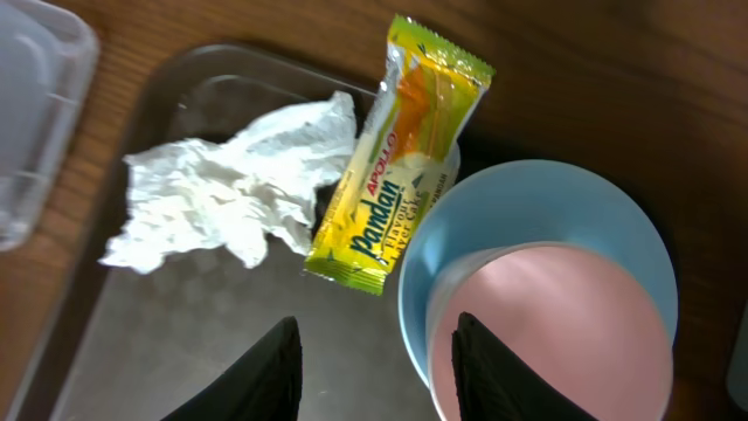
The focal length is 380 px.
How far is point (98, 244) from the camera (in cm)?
20.7
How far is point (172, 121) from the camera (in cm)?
21.5
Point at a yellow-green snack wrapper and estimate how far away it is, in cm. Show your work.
Location: (401, 173)
Endpoints: (356, 286), (445, 40)
Size in pixels = sqrt((445 - 356)^2 + (286 - 40)^2) = 262 px
Real size ≈ 13.1 cm
Distance from the camera = focal length * real size / size in pixels = 380 * 13.1 / 262 = 19.0 cm
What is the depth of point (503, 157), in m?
0.22
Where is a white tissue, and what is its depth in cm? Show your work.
Location: (216, 194)
Endpoints: (123, 229), (345, 166)
Size in pixels = sqrt((345 - 123)^2 + (229 - 166)^2) = 231 px
Real size ≈ 11.0 cm
Distance from the camera = focal length * real size / size in pixels = 380 * 11.0 / 231 = 18.1 cm
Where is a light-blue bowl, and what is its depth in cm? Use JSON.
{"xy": [528, 200], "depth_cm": 17.2}
